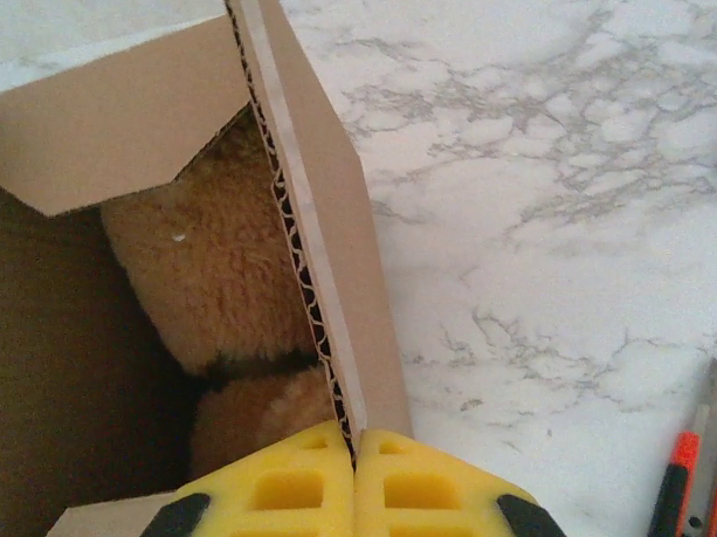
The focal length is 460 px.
Of pixel [609, 453] and pixel [705, 31], the more remote from the camera is pixel [705, 31].
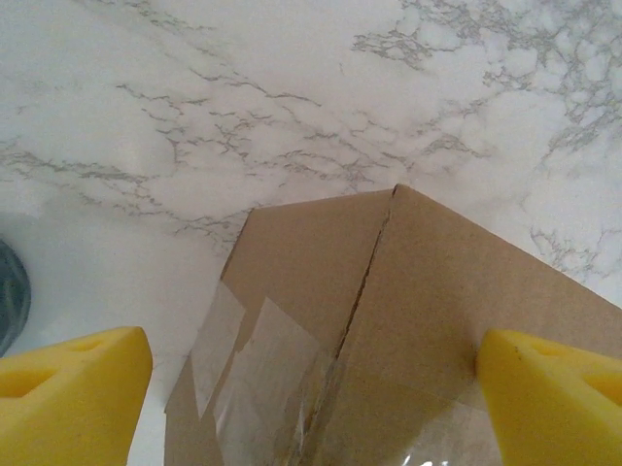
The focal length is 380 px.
Of pixel [261, 91] and pixel [533, 143], the more remote from the camera is pixel [533, 143].
